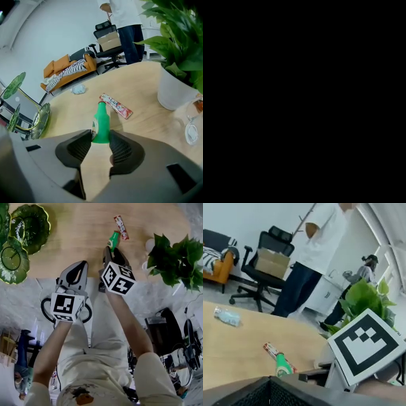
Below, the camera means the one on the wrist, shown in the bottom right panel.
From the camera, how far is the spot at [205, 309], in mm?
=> It's 263mm away.
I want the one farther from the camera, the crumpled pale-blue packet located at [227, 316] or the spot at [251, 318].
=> I think the spot at [251, 318].
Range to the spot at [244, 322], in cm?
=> About 33.3cm from the camera.
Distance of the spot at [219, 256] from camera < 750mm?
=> no
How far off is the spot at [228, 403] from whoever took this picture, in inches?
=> I'd say 1.7in.
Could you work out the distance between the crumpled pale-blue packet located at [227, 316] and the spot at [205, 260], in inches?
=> About 42.7in.
